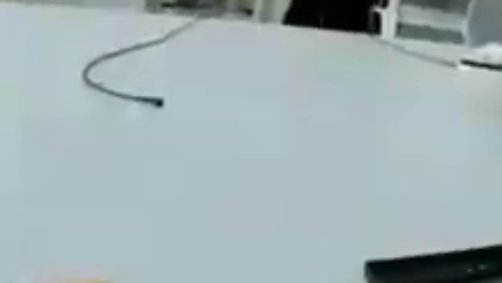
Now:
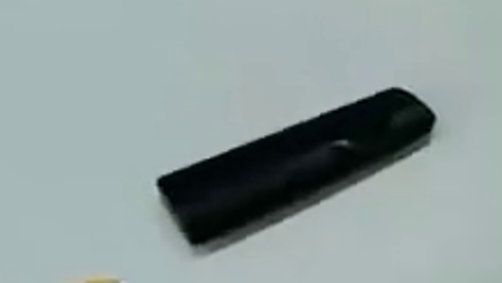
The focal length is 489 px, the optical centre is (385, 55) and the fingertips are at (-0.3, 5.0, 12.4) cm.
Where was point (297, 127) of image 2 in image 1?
[447, 253]
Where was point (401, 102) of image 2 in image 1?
out of view
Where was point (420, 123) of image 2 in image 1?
out of view
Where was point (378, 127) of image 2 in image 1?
[497, 262]
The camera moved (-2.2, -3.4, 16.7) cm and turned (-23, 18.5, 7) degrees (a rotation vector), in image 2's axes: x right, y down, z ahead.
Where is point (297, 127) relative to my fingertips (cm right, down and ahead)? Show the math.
Match in image 1: (447, 253)
Lens distortion: too large to triangulate
Estimated depth ≈ 24.6 cm
Right of the camera = (x − centre x) × depth / focal length = (297 − 385) × 24.6 / 489 = -4.4 cm
Down from the camera = (y − centre y) × depth / focal length = (127 − 55) × 24.6 / 489 = 3.6 cm
From the fingertips = (right, down, depth) − fingertips = (-4.4, 3.6, 24.6) − (-0.3, 5.0, 12.4) = (-4.1, -1.4, 12.2) cm
If I closed now, would that point be between the fingertips? no
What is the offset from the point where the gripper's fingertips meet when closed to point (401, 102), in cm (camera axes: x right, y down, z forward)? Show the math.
Match in image 1: out of view, so can't triangulate
Estimated depth ≈ 27.9 cm
Right of the camera = (x − centre x) × depth / focal length = (401 − 385) × 27.9 / 489 = 0.9 cm
Down from the camera = (y − centre y) × depth / focal length = (102 − 55) × 27.9 / 489 = 2.7 cm
From the fingertips = (right, down, depth) − fingertips = (0.9, 2.7, 27.9) − (-0.3, 5.0, 12.4) = (1.2, -2.3, 15.5) cm
If I closed now, would that point be between the fingertips? no
